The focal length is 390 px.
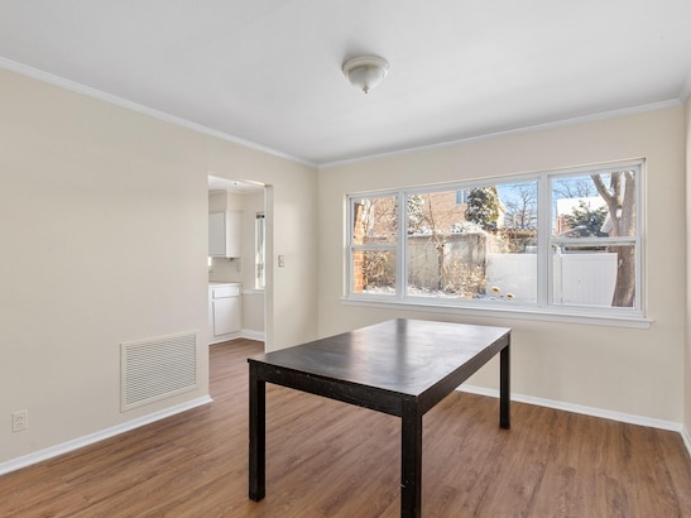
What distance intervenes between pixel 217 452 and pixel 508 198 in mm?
3200

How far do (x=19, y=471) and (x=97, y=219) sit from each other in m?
1.61

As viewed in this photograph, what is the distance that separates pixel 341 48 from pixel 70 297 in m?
2.32

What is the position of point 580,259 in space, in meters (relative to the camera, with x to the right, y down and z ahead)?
(1.97, 0.01, 3.35)

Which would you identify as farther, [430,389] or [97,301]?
[97,301]

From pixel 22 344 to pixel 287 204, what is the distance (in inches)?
106

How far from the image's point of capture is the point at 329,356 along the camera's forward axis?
2191 mm

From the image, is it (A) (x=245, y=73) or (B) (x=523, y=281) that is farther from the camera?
(B) (x=523, y=281)

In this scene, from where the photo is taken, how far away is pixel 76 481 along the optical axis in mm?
2184

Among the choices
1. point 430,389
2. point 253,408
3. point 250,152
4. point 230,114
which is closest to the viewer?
point 430,389

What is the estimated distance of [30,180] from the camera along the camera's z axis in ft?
7.82

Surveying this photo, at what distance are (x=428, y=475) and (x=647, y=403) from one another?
192 cm

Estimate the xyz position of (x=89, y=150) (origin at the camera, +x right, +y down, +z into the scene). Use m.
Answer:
(-1.77, -0.74, 2.66)

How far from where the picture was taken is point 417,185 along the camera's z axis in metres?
4.13

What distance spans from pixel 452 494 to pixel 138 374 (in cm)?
232

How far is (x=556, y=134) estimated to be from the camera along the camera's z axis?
3356mm

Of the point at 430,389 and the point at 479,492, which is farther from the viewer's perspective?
the point at 479,492

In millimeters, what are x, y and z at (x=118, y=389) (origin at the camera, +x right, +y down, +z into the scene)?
(-1657, 952, 2810)

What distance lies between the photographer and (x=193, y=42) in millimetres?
2076

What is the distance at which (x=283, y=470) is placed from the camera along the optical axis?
235 cm

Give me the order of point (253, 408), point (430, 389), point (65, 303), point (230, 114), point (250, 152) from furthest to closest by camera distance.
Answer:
point (250, 152)
point (230, 114)
point (65, 303)
point (253, 408)
point (430, 389)

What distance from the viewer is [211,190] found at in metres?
6.12

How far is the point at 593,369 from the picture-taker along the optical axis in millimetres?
3212
